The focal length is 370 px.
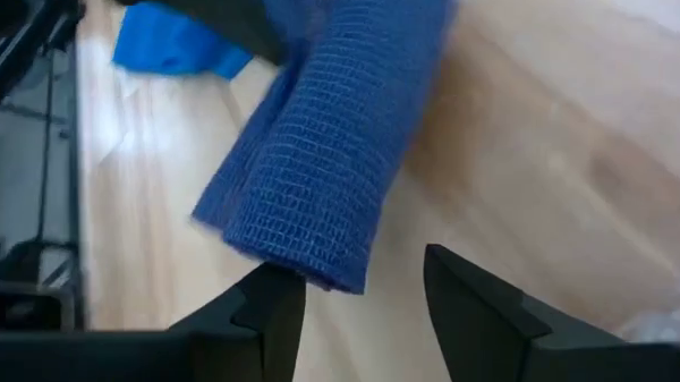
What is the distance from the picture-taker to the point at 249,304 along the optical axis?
6.6 centimetres

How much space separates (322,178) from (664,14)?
0.354ft

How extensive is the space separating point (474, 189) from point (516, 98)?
0.108 feet

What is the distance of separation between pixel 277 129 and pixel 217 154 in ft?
0.351

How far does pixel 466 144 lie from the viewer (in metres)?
0.121

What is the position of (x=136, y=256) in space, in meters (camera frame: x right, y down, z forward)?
(-0.110, 0.036, 0.195)

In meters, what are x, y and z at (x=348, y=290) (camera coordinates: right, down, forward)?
(0.002, 0.024, 0.087)

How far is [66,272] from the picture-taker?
21.8cm

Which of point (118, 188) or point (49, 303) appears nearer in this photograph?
point (49, 303)

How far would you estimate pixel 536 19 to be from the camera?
123 mm

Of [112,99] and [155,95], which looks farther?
[112,99]

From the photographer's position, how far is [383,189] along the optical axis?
0.095 metres

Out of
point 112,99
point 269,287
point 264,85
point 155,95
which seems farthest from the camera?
point 112,99

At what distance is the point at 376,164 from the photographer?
92 mm

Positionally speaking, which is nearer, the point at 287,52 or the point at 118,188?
the point at 287,52

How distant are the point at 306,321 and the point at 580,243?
0.087 m

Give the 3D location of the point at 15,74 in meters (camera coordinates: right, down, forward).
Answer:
(-0.416, -0.150, 0.458)

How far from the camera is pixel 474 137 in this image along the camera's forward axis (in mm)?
120

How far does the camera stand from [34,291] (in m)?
0.186

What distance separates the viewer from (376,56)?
9.6 centimetres

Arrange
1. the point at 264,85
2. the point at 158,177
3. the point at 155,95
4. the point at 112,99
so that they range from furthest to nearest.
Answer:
the point at 112,99 → the point at 155,95 → the point at 158,177 → the point at 264,85

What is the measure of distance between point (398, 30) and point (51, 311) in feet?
0.708

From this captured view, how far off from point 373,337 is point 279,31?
0.308ft
